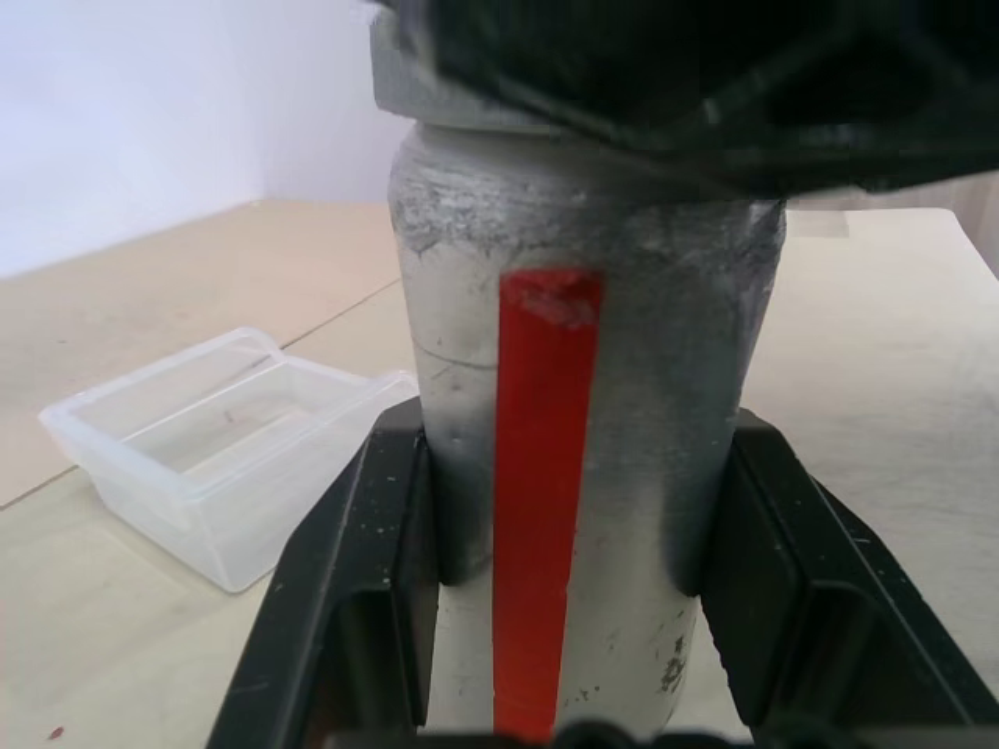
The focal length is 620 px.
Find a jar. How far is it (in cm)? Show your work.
Position in the image: (578, 453)
Opposite edges: (421, 395), (746, 368)
Size in the image = √((746 - 421)² + (395 - 368)²) = 326 px
Actual size ≈ 3.7 cm
Distance = focal length × actual size / size in the image = 620 × 3.7 / 326 = 7.0 cm
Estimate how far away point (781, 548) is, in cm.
6.4
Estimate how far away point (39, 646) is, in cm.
18.0
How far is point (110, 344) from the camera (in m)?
0.391
